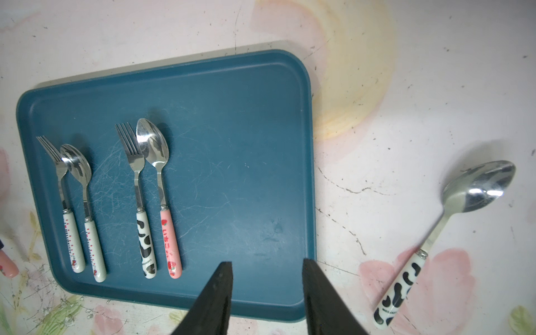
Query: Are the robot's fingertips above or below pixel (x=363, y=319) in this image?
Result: above
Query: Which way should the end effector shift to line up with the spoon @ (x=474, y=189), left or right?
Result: right
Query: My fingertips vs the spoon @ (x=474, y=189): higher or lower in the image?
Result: lower
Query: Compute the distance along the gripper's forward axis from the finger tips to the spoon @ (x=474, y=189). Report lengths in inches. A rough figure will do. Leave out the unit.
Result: 3
